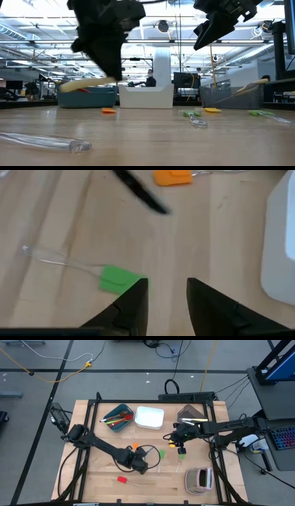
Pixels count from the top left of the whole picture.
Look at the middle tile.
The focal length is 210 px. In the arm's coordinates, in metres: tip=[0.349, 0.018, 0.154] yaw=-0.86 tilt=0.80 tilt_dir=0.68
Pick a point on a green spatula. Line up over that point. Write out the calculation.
Green spatula: pixel (115, 277)
Going straight down, the gripper lands at: (151, 319)
Offset right in the image: about -0.045 m
Offset up in the image: about 0.049 m
Image right, in the arm's axes = (cos(yaw), sin(yaw)) = (cos(-0.86), sin(-0.86)) = (0.652, -0.758)
Image up, in the arm's axes = (-sin(yaw), cos(yaw)) = (0.758, 0.652)
Move = offset right * image right + offset up * image up = -0.045 * (0.652, -0.758) + 0.049 * (0.758, 0.652) = (0.008, 0.066) m
Goal = tip + move = (0.349, 0.018) + (0.008, 0.066) = (0.357, 0.084) m
Distance to move = sqrt(0.008^2 + 0.066^2) = 0.066 m
Already lined up (within 0.02 m)? 0.066 >= 0.02, so no
